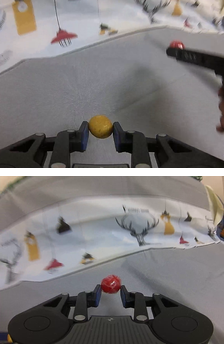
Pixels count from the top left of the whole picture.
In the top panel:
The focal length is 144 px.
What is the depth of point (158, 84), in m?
0.310
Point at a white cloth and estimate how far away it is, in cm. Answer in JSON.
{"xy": [86, 25], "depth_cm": 41.7}
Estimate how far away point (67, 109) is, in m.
0.254
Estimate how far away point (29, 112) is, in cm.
24.1
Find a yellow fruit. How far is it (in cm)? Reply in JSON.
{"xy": [100, 129], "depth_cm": 12.9}
